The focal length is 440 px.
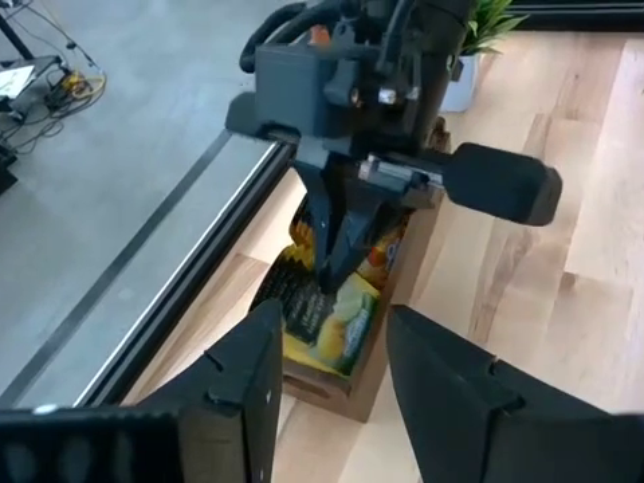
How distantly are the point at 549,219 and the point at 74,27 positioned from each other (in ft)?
13.54

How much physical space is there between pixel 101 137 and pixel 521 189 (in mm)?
2505

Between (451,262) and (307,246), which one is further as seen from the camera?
(451,262)

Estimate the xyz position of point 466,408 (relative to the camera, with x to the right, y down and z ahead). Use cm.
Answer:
(2.2, 2.6, 6.8)

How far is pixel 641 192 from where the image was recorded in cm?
35.3

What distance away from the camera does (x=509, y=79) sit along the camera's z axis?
47.5 centimetres

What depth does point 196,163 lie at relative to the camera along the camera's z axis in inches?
75.81

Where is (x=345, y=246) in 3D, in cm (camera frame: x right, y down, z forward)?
(1.3, 0.3, 24.4)

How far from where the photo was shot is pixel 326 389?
26.4 cm

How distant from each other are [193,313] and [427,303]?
200 millimetres

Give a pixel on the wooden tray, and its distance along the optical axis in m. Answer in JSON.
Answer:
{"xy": [366, 380], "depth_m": 0.286}

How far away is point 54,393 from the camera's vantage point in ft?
4.45

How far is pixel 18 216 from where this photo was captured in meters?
2.01

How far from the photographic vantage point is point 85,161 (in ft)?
7.11

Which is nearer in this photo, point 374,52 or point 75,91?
point 374,52

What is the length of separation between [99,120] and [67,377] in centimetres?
157.0

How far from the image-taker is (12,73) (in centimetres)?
265.2

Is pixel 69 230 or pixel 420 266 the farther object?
pixel 69 230
